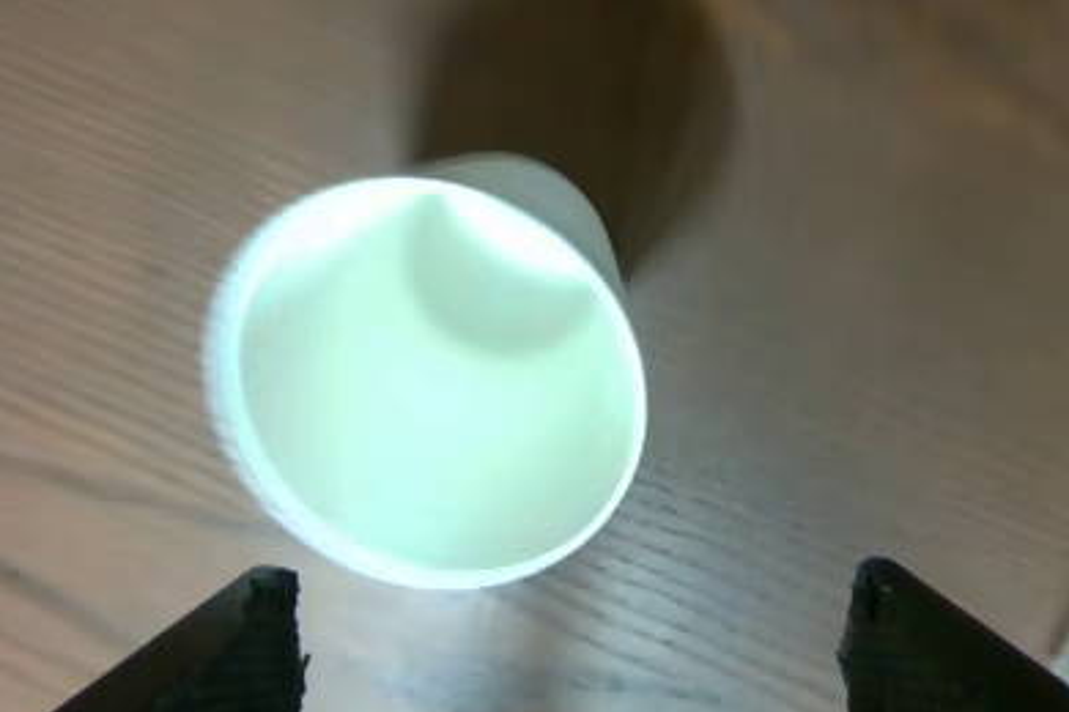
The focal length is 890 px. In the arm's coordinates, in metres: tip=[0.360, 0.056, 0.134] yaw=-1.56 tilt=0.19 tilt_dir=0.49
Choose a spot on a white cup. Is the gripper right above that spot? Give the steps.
White cup: pixel (426, 401)
Going straight down, the gripper lands at: (600, 267)
Offset right in the image ≈ -0.038 m
Offset up in the image ≈ -0.024 m
Image right, in the arm's axes = (cos(yaw), sin(yaw)) = (cos(-1.56), sin(-1.56)) = (0.011, -1.000)
Image up, in the arm's axes = (-sin(yaw), cos(yaw)) = (1.000, 0.011)
Move = offset right × image right + offset up × image up = -0.038 × (0.011, -1.000) + (-0.024) × (1.000, 0.011) = (-0.024, 0.038) m
New position = tip + move = (0.360, 0.056) + (-0.024, 0.038) = (0.336, 0.094) m
Distance to move = √((-0.024)² + 0.038²) = 0.045 m
Lined up (within 0.02 m)? 0.045 ≥ 0.02, so no
